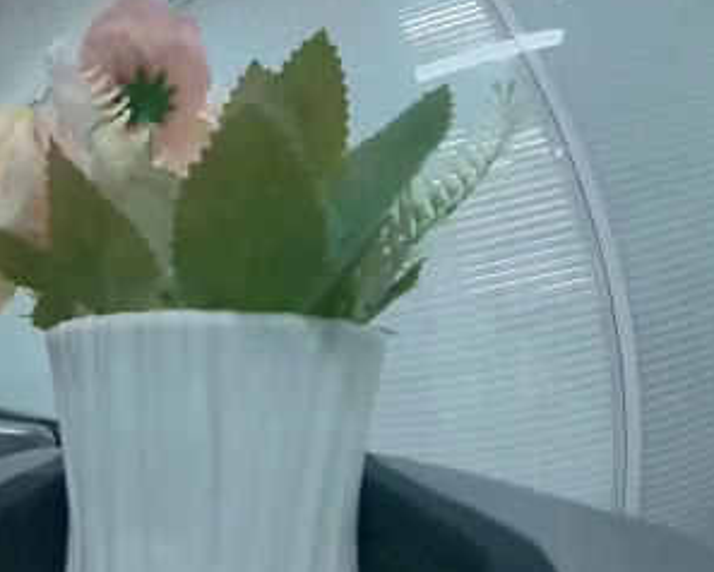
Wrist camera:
Of the white ribbed vase at (207, 553) and the point at (486, 97), the camera is closer to the white ribbed vase at (207, 553).
Of the point at (469, 253) and the point at (32, 340), the camera is closer to the point at (469, 253).
Relative to the camera, the point at (412, 361) sits at a depth of 32 inches.
From the lens, the point at (513, 460) is about 30 inches away.
Relative to the camera, the point at (412, 347) sits at a depth of 32 inches.
The camera is separated from the point at (453, 361) by 31 inches.
